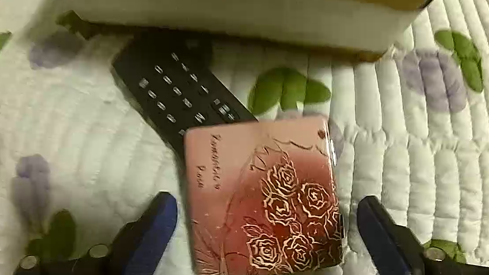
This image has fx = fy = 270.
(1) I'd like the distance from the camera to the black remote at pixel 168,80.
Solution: Approximately 5.4in.
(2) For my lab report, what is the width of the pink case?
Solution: Approximately 2.6in.
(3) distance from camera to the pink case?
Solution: Approximately 4.4in.
